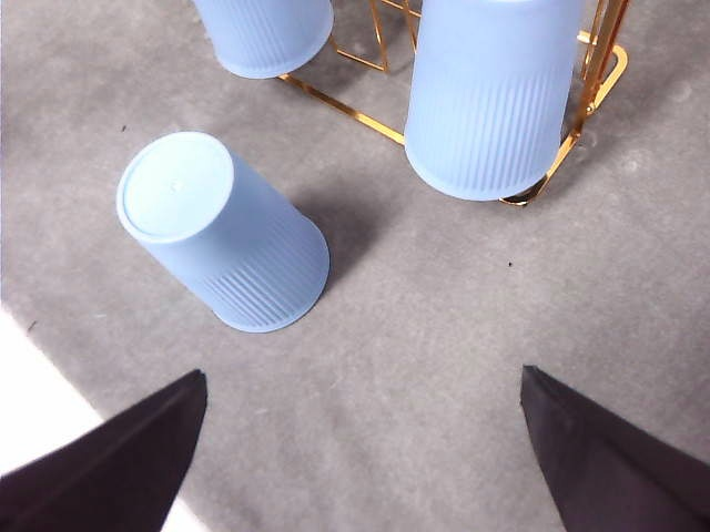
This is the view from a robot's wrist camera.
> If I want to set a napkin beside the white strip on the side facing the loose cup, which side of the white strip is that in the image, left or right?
Right
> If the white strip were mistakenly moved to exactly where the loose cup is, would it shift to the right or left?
Right
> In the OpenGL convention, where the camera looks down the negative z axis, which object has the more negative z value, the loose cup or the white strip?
The white strip
